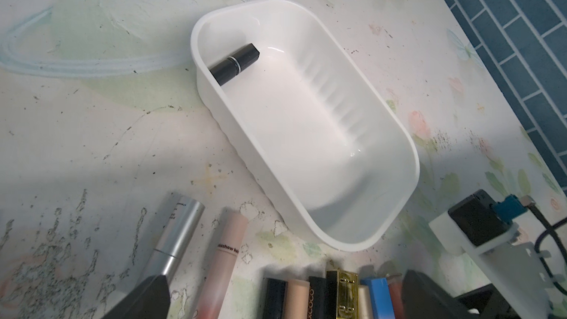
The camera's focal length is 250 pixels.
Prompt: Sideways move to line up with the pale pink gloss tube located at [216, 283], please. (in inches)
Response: 2.2 to the left

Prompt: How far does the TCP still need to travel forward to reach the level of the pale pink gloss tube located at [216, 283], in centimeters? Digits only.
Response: 6.9

